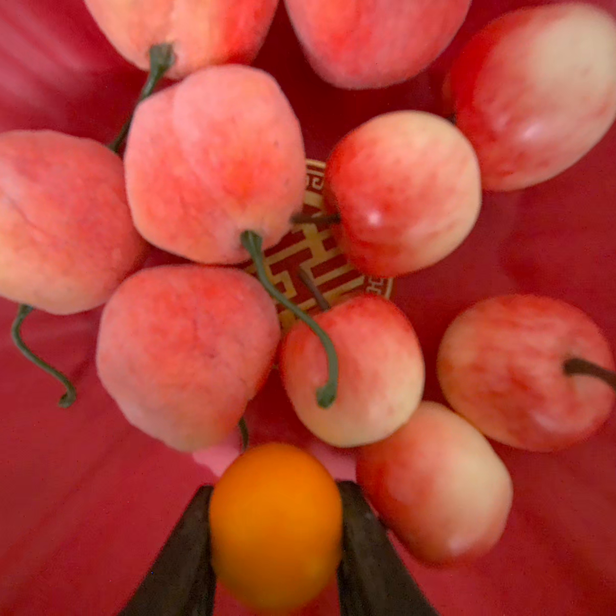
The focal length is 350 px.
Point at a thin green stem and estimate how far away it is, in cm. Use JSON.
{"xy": [26, 309], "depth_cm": 8.4}
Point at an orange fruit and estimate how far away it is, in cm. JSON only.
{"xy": [276, 505], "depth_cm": 7.4}
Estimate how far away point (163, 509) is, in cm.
10.6
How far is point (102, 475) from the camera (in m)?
0.103
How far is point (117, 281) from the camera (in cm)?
8.2
